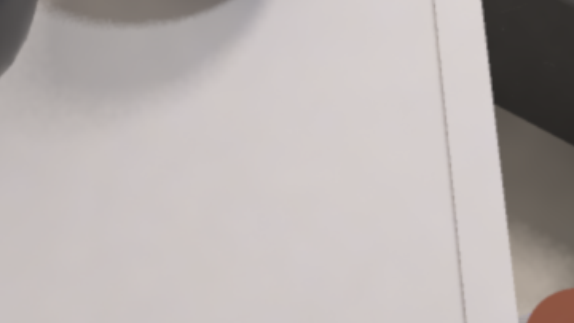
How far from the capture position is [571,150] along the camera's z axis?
0.572 meters

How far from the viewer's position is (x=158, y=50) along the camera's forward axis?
1.220 ft

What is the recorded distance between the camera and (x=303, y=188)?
14.03 inches

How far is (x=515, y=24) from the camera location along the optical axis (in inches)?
21.25

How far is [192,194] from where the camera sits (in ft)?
1.161
